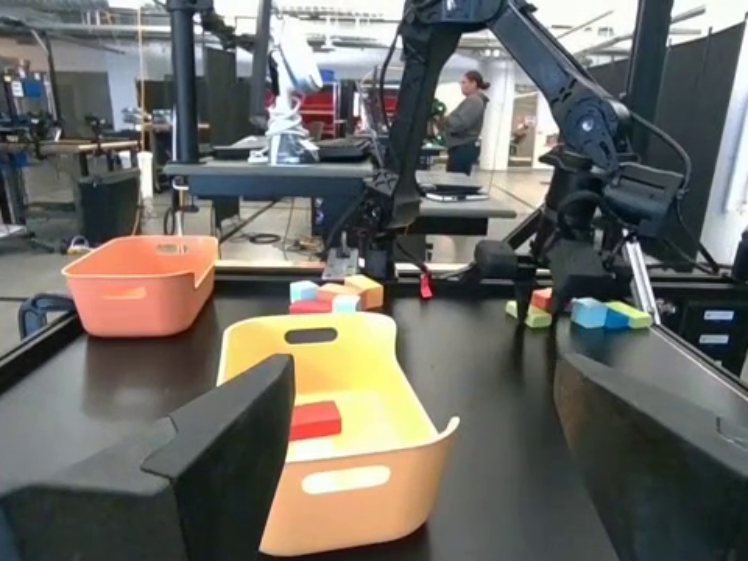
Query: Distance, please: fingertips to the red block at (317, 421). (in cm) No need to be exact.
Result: 31 cm.
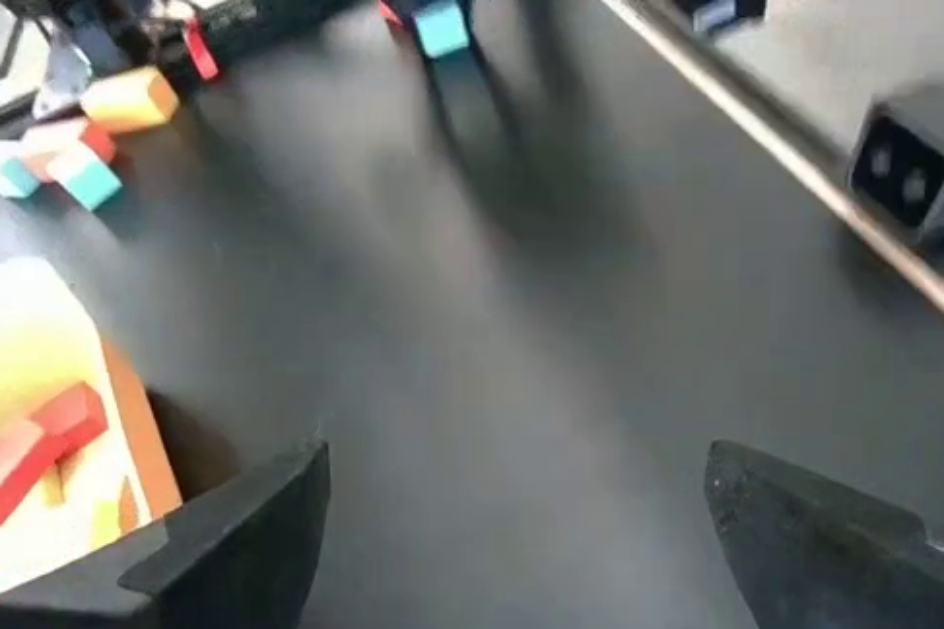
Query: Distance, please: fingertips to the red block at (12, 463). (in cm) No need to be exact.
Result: 29 cm.
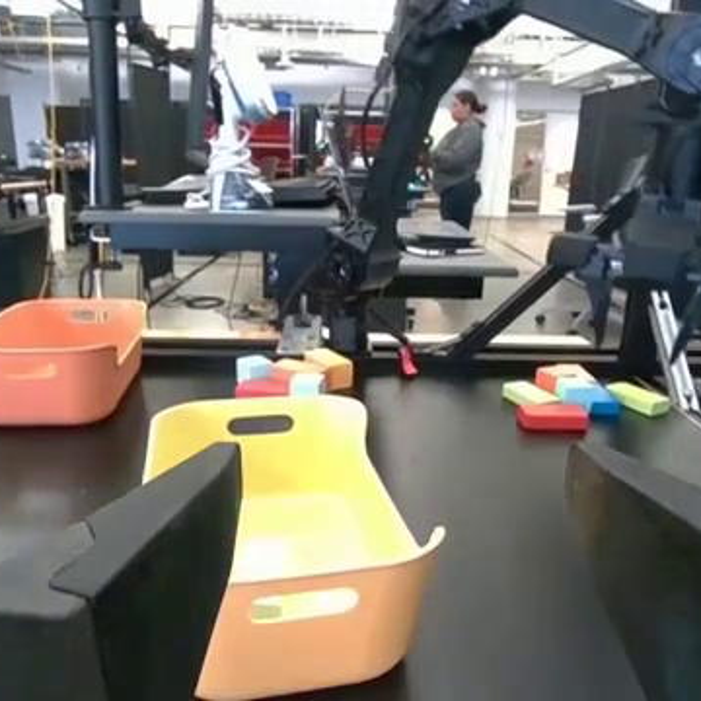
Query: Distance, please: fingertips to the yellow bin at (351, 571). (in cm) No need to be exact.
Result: 17 cm.
